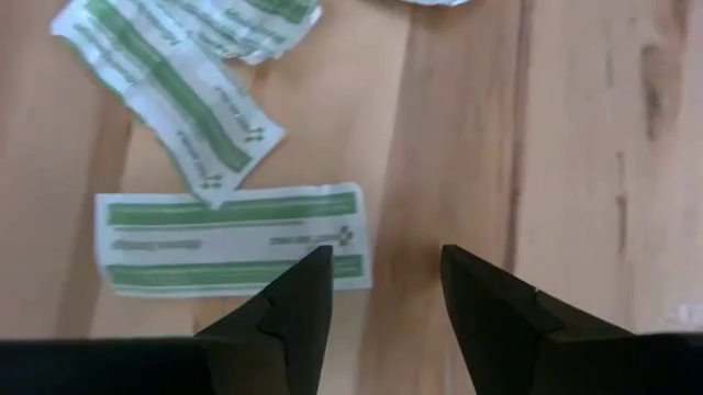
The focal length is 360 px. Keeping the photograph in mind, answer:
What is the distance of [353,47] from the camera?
117mm

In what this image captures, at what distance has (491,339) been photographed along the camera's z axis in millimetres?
74

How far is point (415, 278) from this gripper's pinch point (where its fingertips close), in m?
0.010

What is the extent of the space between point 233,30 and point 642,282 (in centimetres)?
15.2

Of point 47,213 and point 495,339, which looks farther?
point 47,213

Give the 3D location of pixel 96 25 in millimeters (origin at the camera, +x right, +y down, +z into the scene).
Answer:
(-89, -58, 120)

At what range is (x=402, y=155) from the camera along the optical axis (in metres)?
0.114

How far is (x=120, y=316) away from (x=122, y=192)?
0.041 m

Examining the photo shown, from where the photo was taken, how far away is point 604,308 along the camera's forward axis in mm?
107

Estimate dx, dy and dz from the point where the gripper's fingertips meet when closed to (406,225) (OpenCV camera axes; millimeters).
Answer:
(5, -10, 3)

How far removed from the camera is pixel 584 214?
0.361 feet

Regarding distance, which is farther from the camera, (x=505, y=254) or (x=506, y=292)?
(x=505, y=254)

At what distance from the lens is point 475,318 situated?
0.082 metres

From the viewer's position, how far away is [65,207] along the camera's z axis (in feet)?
0.390

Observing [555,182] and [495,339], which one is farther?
[555,182]

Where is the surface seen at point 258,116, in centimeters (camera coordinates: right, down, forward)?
(-3.2, -2.6, 11.5)

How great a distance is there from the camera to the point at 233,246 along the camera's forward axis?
0.369 ft

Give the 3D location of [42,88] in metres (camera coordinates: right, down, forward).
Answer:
(-0.111, -0.038, 0.123)

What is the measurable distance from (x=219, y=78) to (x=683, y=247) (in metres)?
0.155

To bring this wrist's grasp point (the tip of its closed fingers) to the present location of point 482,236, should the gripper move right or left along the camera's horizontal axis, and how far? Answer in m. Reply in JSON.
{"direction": "right", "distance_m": 0.028}

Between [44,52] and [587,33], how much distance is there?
0.186m

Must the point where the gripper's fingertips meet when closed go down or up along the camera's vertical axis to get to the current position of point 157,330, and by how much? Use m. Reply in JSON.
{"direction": "down", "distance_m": 0.025}

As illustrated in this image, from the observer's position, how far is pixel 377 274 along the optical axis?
0.366ft

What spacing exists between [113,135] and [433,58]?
11.1cm
